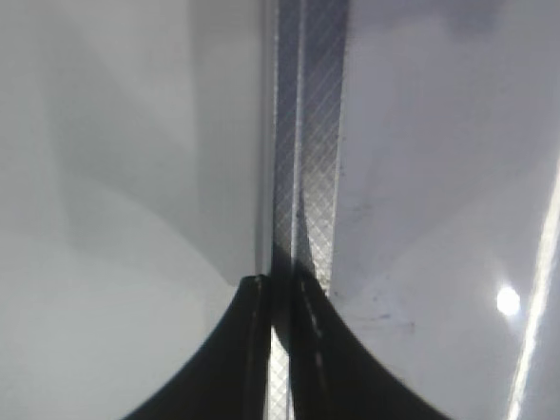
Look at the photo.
Taking depth into account, what's the distance between point (448, 337) and point (339, 221)? Measure in centimetres.
5.4 centimetres
Tell me the distance from the viewpoint to point (448, 337). Measure in centimetres.
14.6 centimetres
Identify whichever of point (486, 63) and point (530, 339) lies farther from the camera.
Point (530, 339)
